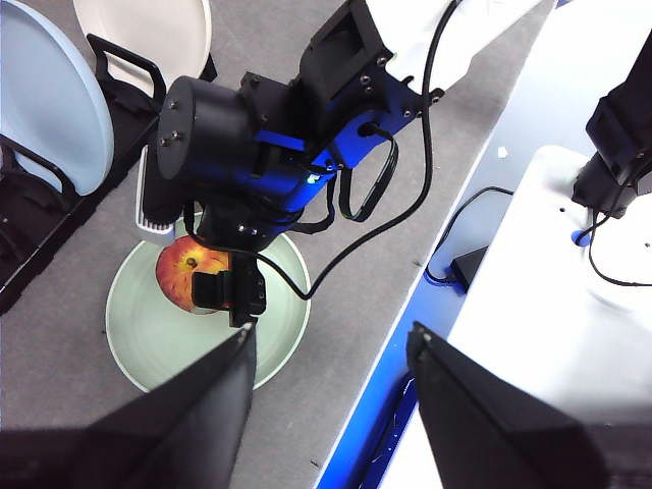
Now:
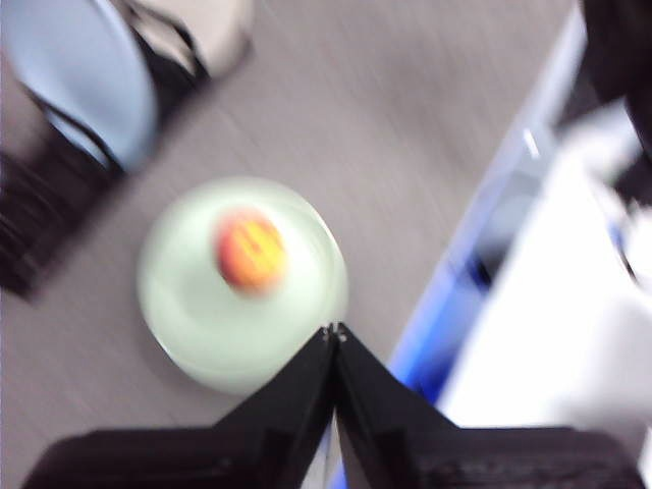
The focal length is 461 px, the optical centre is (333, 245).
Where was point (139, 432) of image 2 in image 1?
on the gripper
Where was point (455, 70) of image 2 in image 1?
hidden
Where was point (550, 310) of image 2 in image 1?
[516, 311]
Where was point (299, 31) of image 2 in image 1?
[254, 44]
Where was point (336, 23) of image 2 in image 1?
[292, 35]
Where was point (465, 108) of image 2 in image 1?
hidden
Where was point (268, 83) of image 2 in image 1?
hidden
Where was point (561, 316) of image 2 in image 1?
[527, 317]
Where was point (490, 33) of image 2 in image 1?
hidden
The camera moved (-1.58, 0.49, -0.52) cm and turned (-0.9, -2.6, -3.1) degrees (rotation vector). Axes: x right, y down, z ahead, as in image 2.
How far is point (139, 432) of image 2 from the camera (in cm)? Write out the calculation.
Same point in image 1: it moves with the camera, so can't triangulate
Depth ≈ 5.8 cm
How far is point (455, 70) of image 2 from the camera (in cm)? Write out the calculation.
Same point in image 1: hidden, so can't triangulate
Depth ≈ 60.3 cm
